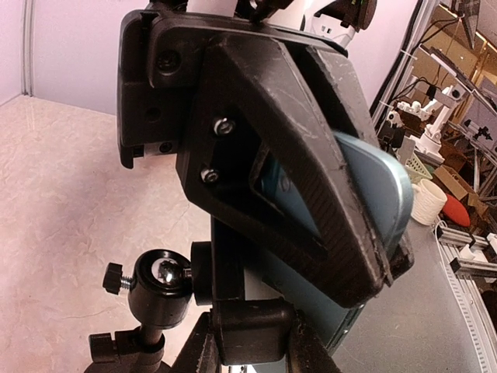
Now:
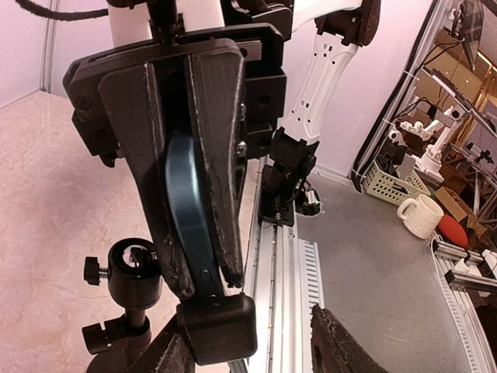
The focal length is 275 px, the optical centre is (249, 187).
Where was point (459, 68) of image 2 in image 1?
[453, 45]
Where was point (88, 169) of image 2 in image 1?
[69, 176]
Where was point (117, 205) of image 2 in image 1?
[101, 213]
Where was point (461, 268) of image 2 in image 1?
[467, 255]
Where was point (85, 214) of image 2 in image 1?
[68, 225]
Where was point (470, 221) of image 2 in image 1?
[471, 199]
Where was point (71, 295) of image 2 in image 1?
[57, 316]
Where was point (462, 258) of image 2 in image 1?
[467, 244]
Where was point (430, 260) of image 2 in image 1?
[434, 248]
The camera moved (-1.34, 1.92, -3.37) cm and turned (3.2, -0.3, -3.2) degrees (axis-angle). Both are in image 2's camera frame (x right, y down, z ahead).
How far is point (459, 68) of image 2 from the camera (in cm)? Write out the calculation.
Match in image 1: (453, 45)
Lens distortion: too large to triangulate
Estimated depth ≈ 345.8 cm
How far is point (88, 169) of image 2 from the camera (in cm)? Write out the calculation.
Match in image 1: (69, 176)
Lens distortion: too large to triangulate
Estimated depth ≈ 45.0 cm
